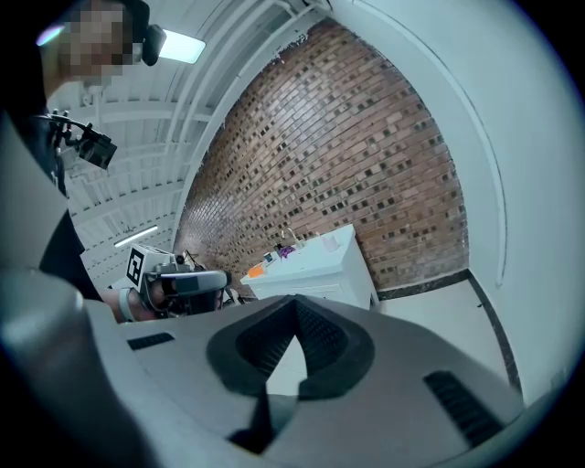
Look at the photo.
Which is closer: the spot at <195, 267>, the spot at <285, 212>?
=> The spot at <285, 212>
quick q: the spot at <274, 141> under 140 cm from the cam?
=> Yes
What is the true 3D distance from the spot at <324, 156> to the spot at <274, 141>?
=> 47.9 cm
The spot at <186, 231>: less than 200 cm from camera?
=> No
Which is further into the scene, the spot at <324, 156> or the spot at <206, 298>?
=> The spot at <324, 156>
